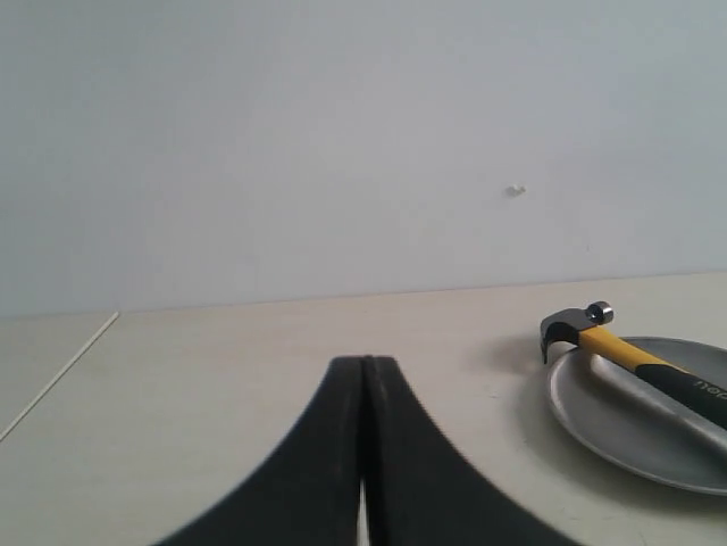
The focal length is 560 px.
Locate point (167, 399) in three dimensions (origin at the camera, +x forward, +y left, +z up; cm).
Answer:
(54.7, 18.8, -14.8)

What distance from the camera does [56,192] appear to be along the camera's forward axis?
26.54 inches

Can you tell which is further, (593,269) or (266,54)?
(593,269)

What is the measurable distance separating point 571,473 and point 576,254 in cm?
34.6

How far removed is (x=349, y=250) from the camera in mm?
699

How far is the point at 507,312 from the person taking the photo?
653mm

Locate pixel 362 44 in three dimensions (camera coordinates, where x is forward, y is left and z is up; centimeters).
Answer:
(59.9, -0.2, 21.6)

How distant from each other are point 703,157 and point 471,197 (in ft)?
0.861

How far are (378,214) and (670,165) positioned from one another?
34.0 centimetres

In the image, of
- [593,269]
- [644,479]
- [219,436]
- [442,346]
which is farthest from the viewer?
[593,269]

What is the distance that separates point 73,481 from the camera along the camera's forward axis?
17.75 inches

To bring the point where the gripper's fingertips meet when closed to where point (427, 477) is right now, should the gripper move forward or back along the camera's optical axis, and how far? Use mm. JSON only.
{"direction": "back", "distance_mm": 46}

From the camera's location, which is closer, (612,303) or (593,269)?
(612,303)

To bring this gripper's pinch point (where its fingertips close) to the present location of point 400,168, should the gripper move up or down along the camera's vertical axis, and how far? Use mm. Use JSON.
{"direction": "up", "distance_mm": 124}

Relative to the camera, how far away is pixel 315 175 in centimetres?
66.0

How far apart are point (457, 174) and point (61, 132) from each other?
1.498 feet

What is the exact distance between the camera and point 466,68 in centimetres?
60.8

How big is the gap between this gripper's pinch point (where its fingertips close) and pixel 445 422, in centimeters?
38.0

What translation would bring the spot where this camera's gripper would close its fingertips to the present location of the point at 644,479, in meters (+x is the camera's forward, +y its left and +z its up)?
(0.278, -0.198, -0.131)

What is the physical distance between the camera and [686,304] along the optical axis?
63.0cm

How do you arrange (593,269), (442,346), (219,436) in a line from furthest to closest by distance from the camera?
(593,269), (442,346), (219,436)

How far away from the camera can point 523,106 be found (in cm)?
62.4

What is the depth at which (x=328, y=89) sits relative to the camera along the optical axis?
619 millimetres

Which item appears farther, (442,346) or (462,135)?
(462,135)

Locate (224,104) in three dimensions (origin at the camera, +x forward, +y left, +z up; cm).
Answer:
(62.8, 15.3, 16.0)

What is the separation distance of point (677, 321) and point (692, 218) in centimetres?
14.8

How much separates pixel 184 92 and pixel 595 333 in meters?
0.493
